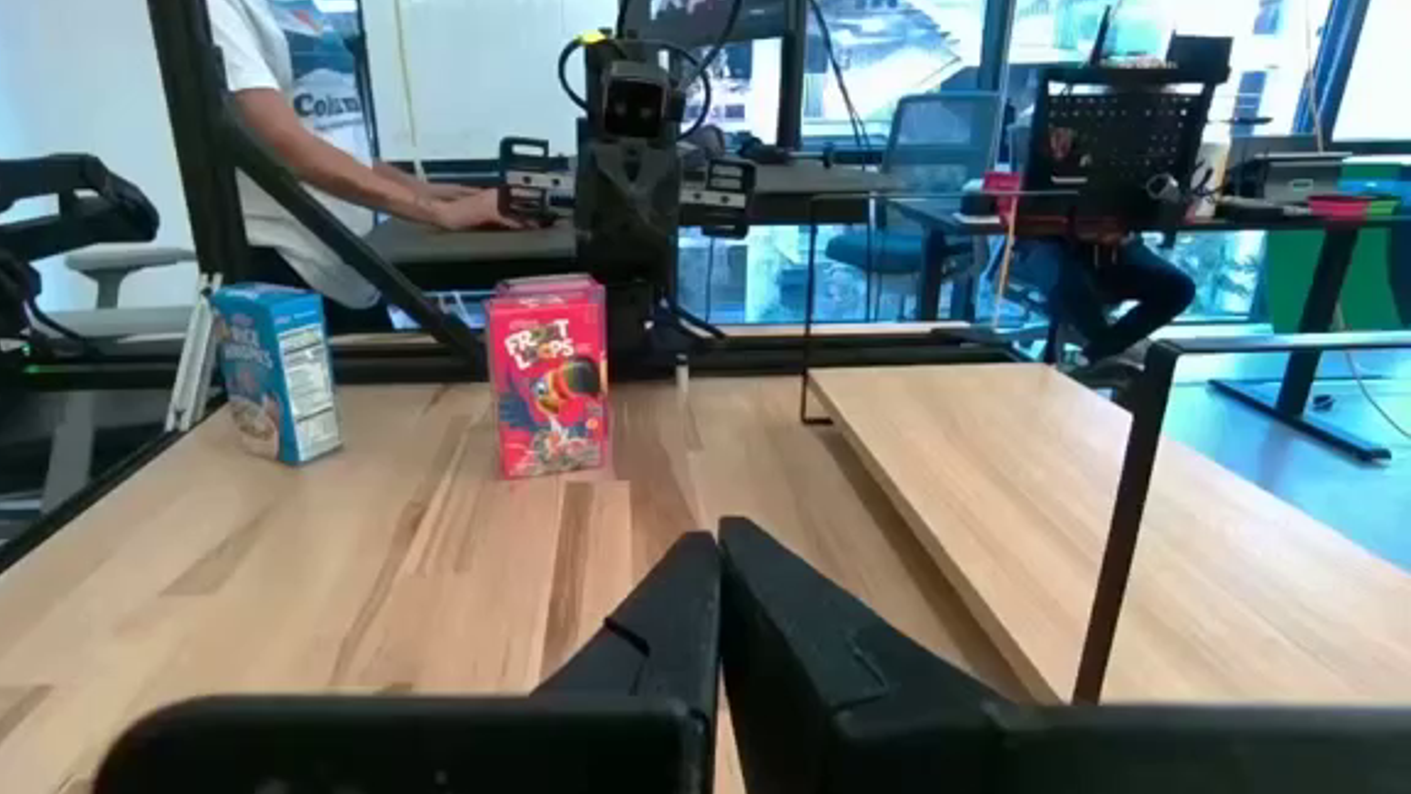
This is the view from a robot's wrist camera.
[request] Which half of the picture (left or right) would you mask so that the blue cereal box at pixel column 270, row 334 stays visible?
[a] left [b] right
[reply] [b] right
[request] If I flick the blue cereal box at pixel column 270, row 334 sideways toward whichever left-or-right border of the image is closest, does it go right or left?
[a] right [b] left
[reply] [b] left
